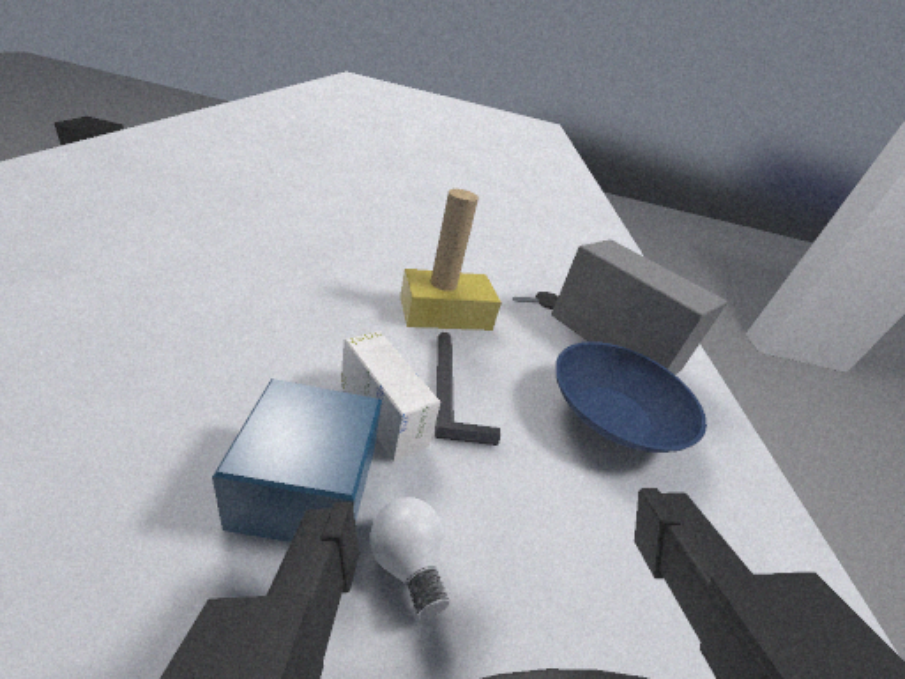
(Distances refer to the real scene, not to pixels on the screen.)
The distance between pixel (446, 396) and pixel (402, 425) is 5.0cm.
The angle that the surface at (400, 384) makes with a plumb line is 90 deg.
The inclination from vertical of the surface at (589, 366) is 48 deg.
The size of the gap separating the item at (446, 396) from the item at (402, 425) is 0.5cm.
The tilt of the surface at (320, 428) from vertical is 90 deg.
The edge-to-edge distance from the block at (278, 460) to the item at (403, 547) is 0.7cm.
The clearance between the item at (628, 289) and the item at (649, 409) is 1.0cm.
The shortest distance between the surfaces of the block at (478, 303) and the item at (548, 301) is 3.1cm.
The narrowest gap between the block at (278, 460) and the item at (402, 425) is 0.5cm.
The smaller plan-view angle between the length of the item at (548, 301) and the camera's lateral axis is 14 deg.
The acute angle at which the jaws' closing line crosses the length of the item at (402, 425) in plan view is 55 deg.
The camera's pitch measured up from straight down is 54 deg.
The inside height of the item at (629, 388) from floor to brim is 2.0cm.
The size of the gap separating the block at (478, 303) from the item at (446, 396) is 1.4cm.
